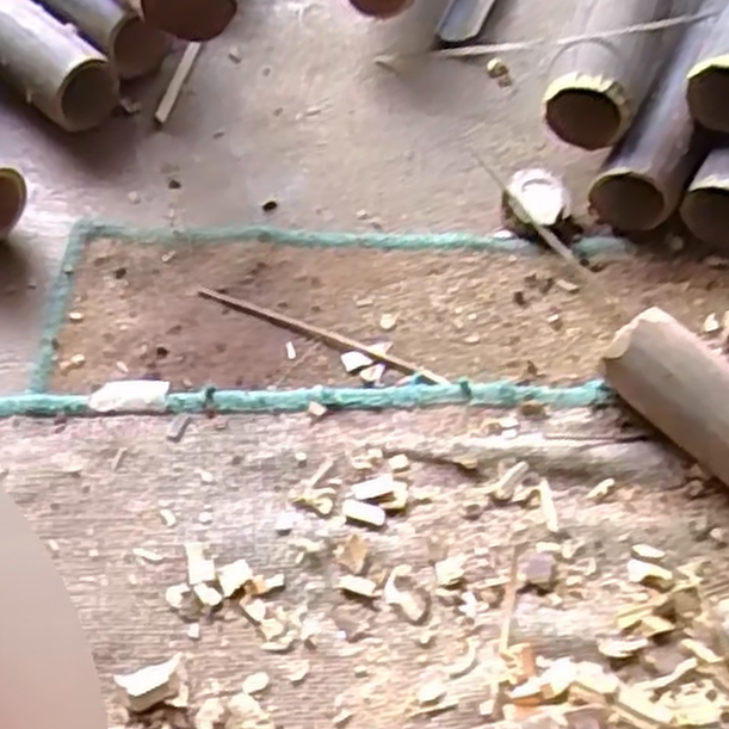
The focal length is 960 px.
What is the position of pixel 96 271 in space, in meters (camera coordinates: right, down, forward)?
(-0.185, -0.064, 0.643)

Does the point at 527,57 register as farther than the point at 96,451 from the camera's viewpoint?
Yes

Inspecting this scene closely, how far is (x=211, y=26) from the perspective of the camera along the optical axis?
0.643m

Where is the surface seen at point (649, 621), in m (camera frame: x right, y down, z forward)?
(0.152, 0.139, 0.535)

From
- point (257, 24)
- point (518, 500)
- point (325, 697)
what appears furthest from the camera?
point (257, 24)

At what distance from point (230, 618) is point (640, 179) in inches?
14.86

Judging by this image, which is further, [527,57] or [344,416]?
[527,57]

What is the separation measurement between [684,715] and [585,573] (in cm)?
8.5

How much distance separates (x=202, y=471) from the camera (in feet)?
1.882

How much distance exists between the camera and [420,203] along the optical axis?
68.9 centimetres

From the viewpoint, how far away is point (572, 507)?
1.865ft

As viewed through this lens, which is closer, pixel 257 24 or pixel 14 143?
pixel 14 143

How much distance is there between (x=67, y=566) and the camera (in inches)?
21.21

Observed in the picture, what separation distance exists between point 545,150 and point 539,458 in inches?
9.94

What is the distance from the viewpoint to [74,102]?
0.692 metres

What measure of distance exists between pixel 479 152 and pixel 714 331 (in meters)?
0.209

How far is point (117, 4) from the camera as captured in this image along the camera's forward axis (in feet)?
2.218

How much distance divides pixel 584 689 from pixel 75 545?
28.9cm

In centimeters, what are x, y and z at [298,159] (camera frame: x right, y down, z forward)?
(-5.0, -15.2, 70.7)

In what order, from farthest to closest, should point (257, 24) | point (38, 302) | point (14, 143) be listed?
point (257, 24) → point (14, 143) → point (38, 302)

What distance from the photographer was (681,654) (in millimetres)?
528

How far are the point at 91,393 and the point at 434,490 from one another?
0.221 m

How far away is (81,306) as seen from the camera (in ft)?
2.066
